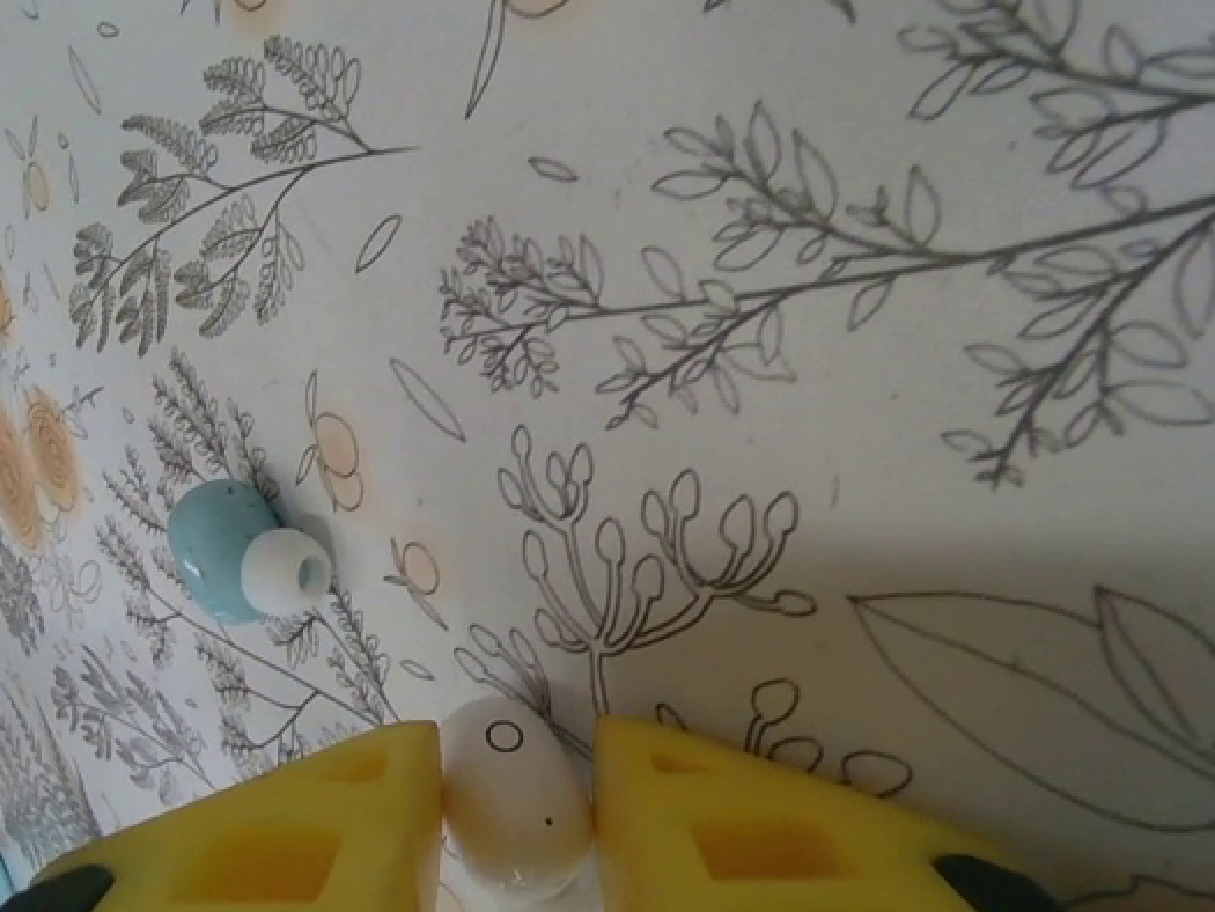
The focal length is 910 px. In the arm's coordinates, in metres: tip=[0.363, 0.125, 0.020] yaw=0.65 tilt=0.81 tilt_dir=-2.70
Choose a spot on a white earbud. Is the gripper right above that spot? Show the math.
White earbud: at (512, 790)
Spot straight below the gripper: (518, 762)
Offset right in the image ≈ 0.002 m
Offset up in the image ≈ -0.001 m
Image right, in the arm's axes = (cos(yaw), sin(yaw)) = (cos(0.65), sin(0.65)) = (0.796, 0.605)
Image up, in the arm's axes = (-sin(yaw), cos(yaw)) = (-0.605, 0.796)
Move = offset right * image right + offset up * image up = 0.002 * (0.796, 0.605) + (-0.001) * (-0.605, 0.796) = (0.002, 0.000) m
Goal = tip + move = (0.363, 0.125) + (0.002, 0.000) = (0.365, 0.125) m
Distance to move = sqrt(0.002^2 + 0.000^2) = 0.002 m
Lined up (within 0.02 m)? 0.002 < 0.02, so yes
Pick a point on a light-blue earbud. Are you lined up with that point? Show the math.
Light-blue earbud: at (251, 552)
Spot straight below the gripper: (518, 762)
Offset right in the image ≈ -0.050 m
Offset up in the image ≈ 0.008 m
Image right, in the arm's axes = (cos(yaw), sin(yaw)) = (cos(0.65), sin(0.65)) = (0.796, 0.605)
Image up, in the arm's axes = (-sin(yaw), cos(yaw)) = (-0.605, 0.796)
Move = offset right * image right + offset up * image up = -0.050 * (0.796, 0.605) + 0.008 * (-0.605, 0.796) = (-0.045, -0.024) m
Goal = tip + move = (0.363, 0.125) + (-0.045, -0.024) = (0.318, 0.101) m
Distance to move = sqrt((-0.045)^2 + (-0.024)^2) = 0.051 m
Lined up (within 0.02 m)? 0.051 >= 0.02, so no
